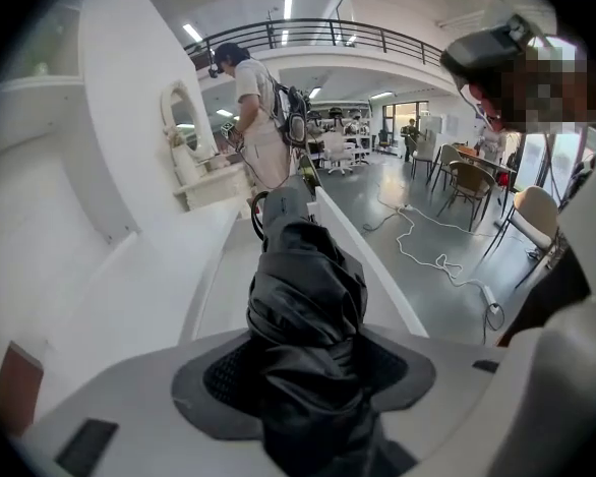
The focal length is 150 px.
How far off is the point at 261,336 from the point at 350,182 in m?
3.015

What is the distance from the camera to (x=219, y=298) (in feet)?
0.944

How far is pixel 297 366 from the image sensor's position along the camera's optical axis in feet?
0.211

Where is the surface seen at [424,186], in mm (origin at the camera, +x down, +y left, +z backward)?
(-975, -2277, -2222)

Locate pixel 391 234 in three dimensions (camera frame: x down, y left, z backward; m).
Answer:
(-0.052, -0.987, -1.471)

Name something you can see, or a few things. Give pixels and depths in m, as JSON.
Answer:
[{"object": "umbrella", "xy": [305, 282], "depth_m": 0.085}]

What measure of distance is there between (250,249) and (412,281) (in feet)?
4.114

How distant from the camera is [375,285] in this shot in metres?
0.153

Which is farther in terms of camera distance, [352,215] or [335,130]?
[335,130]

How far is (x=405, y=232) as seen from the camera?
1450 mm

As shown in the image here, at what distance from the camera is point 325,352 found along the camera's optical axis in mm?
72

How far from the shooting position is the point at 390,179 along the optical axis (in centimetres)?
261.1

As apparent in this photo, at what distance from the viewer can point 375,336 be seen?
0.076m

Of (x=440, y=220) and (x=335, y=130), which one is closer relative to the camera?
(x=440, y=220)

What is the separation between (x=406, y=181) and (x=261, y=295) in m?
3.346

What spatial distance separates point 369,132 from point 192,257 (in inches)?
172.82

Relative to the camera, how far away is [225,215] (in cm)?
31.8

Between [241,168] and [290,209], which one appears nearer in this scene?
[290,209]
